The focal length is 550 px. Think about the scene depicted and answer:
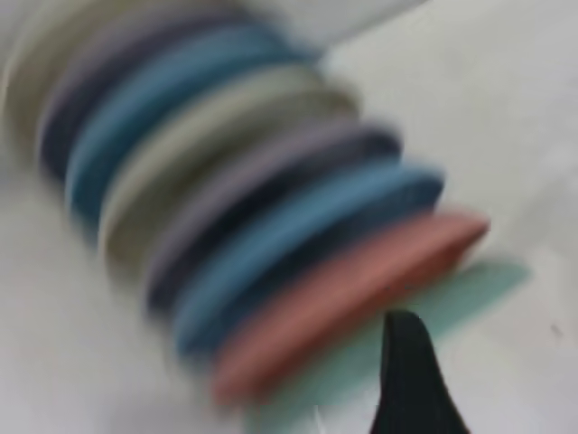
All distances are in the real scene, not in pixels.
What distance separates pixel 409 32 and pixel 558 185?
21.0 centimetres

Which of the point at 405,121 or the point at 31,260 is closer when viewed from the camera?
the point at 31,260

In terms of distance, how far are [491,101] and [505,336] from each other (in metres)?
0.230

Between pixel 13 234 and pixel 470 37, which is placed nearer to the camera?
pixel 13 234

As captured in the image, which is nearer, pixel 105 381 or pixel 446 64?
pixel 105 381

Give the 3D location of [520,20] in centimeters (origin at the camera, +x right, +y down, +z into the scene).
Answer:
(23.7, -21.4, 58.8)

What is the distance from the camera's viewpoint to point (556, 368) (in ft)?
1.471

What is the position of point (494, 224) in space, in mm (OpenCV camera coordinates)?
(176, 1, 491)

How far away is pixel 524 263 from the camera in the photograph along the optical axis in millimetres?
480

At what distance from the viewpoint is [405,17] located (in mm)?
574

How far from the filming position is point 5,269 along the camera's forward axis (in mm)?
424

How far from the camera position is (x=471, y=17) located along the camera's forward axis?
0.582m

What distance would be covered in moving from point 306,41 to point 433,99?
137 mm

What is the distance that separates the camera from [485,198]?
500 millimetres

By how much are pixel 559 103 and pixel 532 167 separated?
0.084 m

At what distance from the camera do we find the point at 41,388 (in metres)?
0.396

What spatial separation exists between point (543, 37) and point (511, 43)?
1.49 inches

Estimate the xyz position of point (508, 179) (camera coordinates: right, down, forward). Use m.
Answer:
(0.195, -0.040, 0.510)

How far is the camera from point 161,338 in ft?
1.373

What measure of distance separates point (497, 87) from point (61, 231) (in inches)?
16.65

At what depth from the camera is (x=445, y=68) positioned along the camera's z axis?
1.815 ft

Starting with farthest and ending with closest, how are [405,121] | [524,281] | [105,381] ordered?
[405,121]
[524,281]
[105,381]

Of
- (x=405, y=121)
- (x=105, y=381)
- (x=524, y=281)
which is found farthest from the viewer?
(x=405, y=121)
